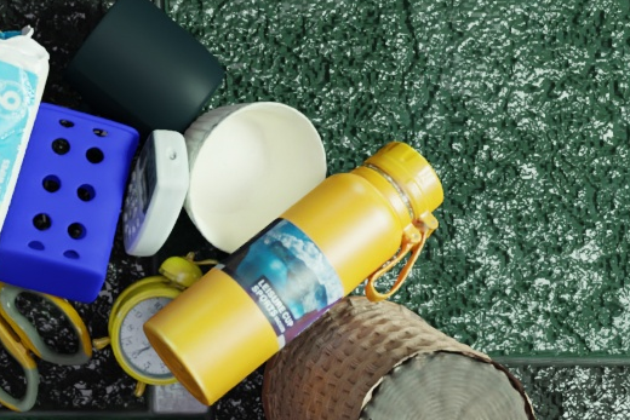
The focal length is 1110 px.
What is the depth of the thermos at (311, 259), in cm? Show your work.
Opposite edges: (177, 379), (436, 175)
Real size across the line of sight ≈ 23.9 cm
Size in pixels = √((436 - 177)² + (379 - 175)²) = 330 px
Distance = focal length × real size / size in pixels = 1110 × 23.9 / 330 = 80.4 cm
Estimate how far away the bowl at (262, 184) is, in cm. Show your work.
Opposite edges: (234, 104), (234, 251)
Real size across the line of sight ≈ 11.1 cm
Size in pixels = 251 - 104 = 147 px
Distance = focal length × real size / size in pixels = 1110 × 11.1 / 147 = 83.8 cm
